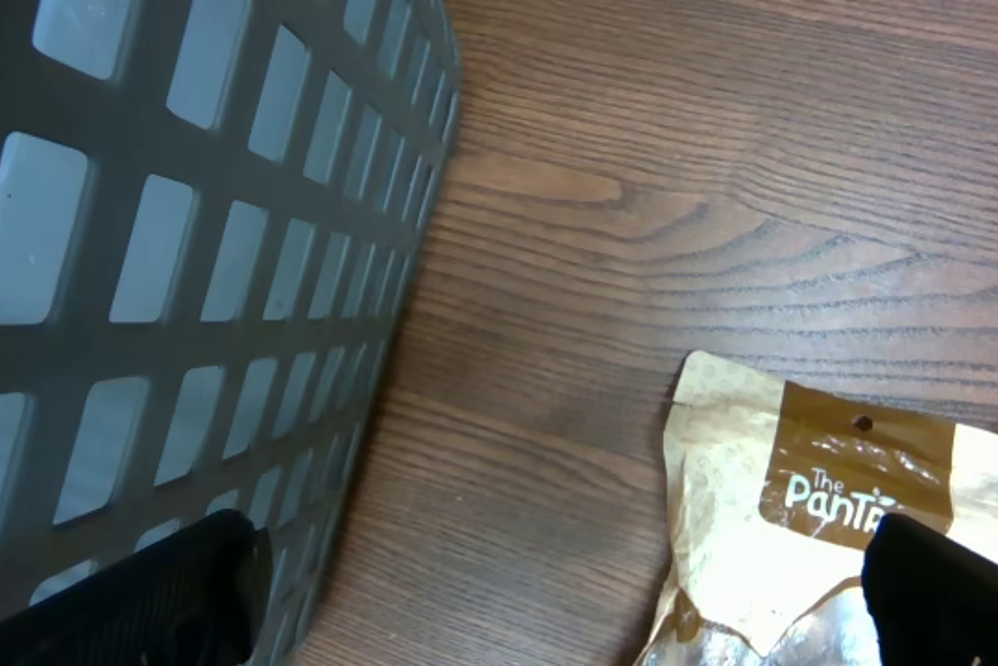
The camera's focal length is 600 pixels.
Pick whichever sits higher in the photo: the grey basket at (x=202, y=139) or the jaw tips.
The grey basket at (x=202, y=139) is higher in the photo.
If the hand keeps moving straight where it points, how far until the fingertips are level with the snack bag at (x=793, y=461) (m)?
Roughly 0.122m.
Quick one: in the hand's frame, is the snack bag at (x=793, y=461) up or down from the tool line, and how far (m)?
Move 0.079m down.
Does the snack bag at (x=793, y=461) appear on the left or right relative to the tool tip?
My answer: right.
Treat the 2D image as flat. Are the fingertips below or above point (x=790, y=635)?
The fingertips appear above point (x=790, y=635) in the 2D image.
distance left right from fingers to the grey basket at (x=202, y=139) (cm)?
Something like 6.4cm to the left.
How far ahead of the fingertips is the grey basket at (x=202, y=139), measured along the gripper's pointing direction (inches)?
1.8in forward.
